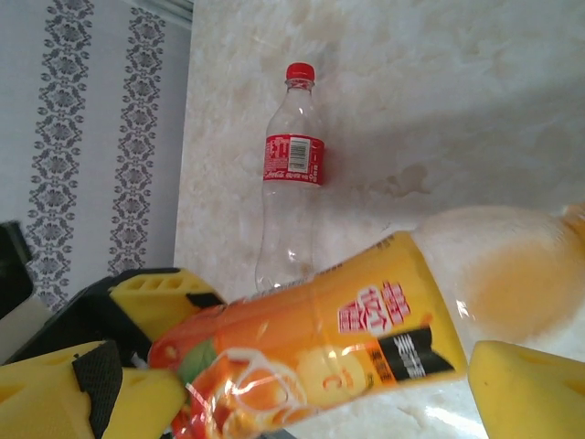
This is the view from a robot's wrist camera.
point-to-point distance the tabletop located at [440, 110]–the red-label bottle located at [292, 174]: 13.9 centimeters
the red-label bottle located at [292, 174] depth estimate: 34.7 centimeters
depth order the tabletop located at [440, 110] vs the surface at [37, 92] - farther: The surface at [37, 92]
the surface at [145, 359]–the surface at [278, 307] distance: 11.5 centimeters
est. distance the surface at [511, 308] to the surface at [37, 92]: 75.5 centimeters
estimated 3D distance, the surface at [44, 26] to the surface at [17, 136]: 20.0 centimeters
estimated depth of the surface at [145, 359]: 21.1 centimeters
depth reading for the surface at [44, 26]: 61.8 centimeters
